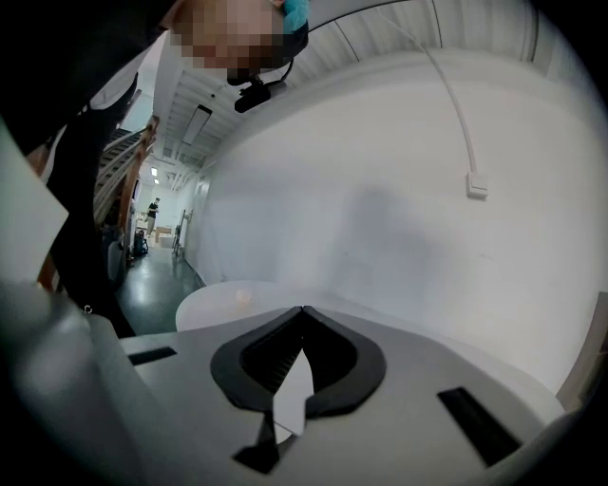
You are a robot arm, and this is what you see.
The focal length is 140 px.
Along the viewing direction, how far away is the point at [321, 229] in cm? Round it.
about 76 centimetres
Figure out whether the white wall @ [400, 190] or the point at [251, 235] is nearer the camera.
the white wall @ [400, 190]
Depth reading at the point at [215, 157] in cm? Round it.
about 223 centimetres
For my depth test, please say which of the point at [393, 301] and the point at [243, 185] is the farther object.
the point at [243, 185]
